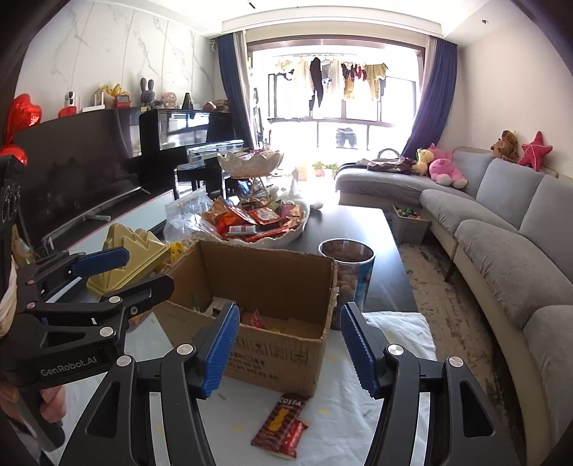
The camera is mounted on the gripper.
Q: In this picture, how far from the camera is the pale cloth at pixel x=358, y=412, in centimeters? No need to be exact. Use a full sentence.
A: Relative to the camera, the pale cloth at pixel x=358, y=412 sits at a depth of 23 cm.
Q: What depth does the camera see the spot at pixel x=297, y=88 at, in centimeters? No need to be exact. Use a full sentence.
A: Relative to the camera, the spot at pixel x=297, y=88 sits at a depth of 269 cm.
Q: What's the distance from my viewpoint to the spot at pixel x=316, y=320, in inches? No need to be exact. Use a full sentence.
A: The distance from the camera to the spot at pixel x=316, y=320 is 14 in.
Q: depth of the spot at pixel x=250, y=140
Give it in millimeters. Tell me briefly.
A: The depth of the spot at pixel x=250, y=140 is 2426 mm.
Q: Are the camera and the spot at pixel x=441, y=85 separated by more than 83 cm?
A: yes
